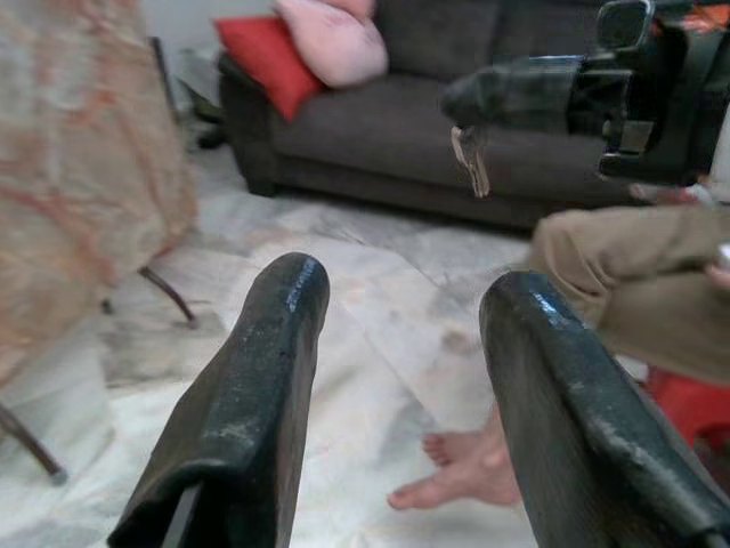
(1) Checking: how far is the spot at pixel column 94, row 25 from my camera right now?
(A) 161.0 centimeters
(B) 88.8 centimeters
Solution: B
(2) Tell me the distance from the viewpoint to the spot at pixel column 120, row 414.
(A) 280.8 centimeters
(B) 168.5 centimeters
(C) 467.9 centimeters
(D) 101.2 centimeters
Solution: D
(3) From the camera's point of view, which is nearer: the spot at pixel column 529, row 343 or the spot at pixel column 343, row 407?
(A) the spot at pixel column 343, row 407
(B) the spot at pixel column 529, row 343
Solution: B
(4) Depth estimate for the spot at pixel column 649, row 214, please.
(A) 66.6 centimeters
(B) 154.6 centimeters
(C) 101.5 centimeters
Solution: A
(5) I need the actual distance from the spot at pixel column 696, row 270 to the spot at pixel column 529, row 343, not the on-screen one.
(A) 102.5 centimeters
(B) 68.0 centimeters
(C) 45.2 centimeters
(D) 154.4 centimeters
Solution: B
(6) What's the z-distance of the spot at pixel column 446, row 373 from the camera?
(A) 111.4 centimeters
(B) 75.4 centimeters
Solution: A
